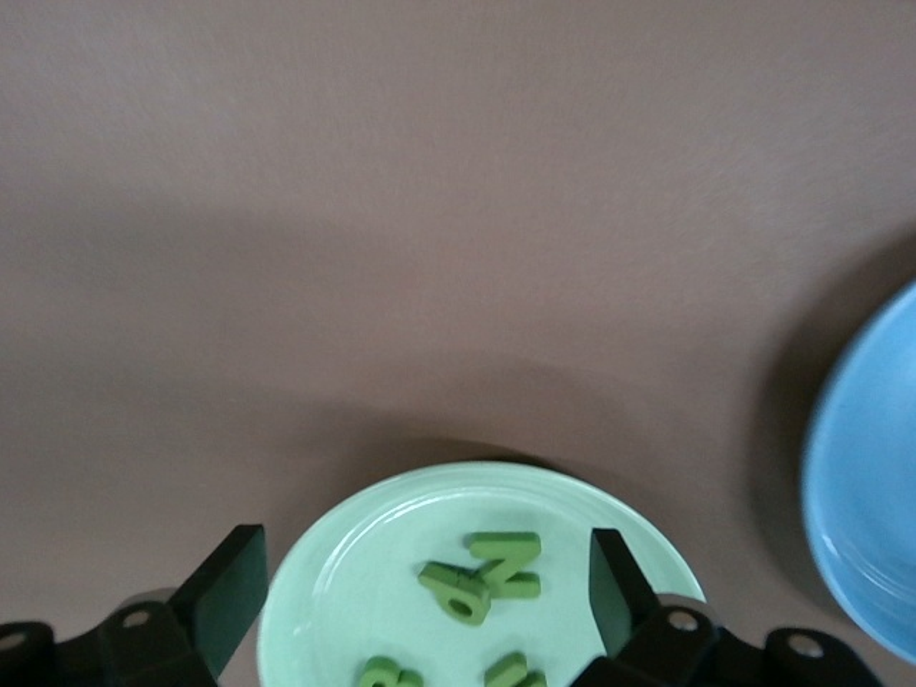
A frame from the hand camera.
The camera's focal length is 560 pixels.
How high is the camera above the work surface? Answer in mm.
around 227 millimetres
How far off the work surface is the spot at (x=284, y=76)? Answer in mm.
around 0 millimetres
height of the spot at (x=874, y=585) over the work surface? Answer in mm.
around 18 millimetres
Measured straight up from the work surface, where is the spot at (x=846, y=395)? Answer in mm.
around 17 millimetres
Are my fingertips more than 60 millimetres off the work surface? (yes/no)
yes
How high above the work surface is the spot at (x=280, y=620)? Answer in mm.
around 23 millimetres
